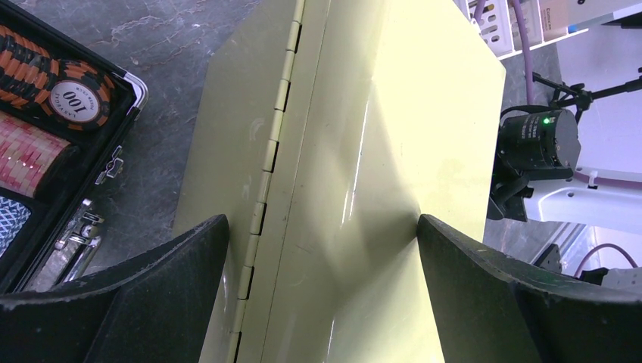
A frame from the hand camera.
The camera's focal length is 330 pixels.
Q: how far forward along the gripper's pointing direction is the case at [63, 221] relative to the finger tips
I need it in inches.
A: about 1.1in
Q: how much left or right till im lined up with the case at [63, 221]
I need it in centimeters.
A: 15.8cm to the left
